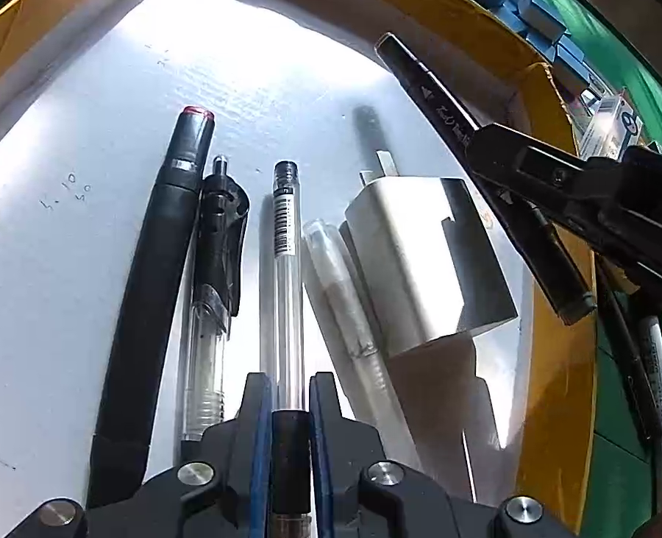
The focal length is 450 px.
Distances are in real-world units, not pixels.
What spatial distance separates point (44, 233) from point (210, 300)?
0.056 metres

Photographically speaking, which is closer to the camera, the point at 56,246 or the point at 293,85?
the point at 56,246

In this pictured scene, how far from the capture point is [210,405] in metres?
0.115

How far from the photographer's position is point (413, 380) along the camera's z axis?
0.494ft

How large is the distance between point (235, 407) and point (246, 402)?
0.020 meters

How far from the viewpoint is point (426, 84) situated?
6.54 inches

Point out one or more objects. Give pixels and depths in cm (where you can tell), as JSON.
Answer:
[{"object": "white charger", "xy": [421, 257], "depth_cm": 13.9}, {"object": "clear retractable pen", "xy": [211, 316]}, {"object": "white pen", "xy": [340, 301], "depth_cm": 14.3}, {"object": "black marker", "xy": [156, 301], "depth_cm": 11.3}, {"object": "clear gel pen", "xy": [286, 257]}]

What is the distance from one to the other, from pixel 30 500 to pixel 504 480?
0.158 metres

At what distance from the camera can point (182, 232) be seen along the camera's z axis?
12.5 cm

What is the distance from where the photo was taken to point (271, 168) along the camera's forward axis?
162 millimetres

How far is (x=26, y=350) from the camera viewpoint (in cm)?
10.2

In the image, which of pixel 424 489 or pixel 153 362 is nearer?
pixel 424 489

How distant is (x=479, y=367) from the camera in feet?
0.545

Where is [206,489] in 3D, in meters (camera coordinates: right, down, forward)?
(-0.022, 0.040, 0.073)

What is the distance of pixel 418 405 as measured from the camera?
14.8 centimetres

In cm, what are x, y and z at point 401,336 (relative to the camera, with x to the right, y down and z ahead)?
(2.2, 2.1, 13.7)

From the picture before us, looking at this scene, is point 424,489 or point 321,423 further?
point 321,423

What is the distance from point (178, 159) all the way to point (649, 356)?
290 millimetres
